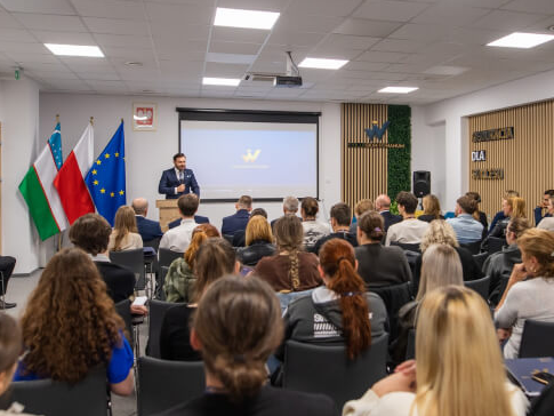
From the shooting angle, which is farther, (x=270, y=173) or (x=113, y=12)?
(x=270, y=173)

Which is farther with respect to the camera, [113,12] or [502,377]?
[113,12]

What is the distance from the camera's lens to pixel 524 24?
5.66 metres

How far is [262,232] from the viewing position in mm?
4504

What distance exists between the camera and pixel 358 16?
5521mm

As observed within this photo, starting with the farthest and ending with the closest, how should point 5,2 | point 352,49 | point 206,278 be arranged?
1. point 352,49
2. point 5,2
3. point 206,278

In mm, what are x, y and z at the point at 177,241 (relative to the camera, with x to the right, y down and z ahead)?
(-953, 327, 5404)

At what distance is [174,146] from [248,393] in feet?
34.7

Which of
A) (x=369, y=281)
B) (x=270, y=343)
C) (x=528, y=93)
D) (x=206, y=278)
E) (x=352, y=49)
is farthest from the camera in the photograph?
(x=528, y=93)

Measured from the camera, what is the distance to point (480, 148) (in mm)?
10668

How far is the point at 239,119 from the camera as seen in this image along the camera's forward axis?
457 inches

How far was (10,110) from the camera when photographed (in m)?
9.34

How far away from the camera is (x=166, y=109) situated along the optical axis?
449 inches

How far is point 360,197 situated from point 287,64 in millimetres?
5220

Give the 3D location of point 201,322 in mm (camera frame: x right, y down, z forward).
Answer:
(-176, 272, 1312)

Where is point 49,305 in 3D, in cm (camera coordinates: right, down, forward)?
(-84, 36, 211)

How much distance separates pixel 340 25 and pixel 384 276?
324cm

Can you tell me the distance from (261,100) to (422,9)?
656 centimetres

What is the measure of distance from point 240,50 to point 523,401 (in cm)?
630

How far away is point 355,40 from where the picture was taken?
652 cm

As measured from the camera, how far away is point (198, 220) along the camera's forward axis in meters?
7.56

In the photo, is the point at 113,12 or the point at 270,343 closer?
the point at 270,343

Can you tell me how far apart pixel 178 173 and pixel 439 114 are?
19.2 ft
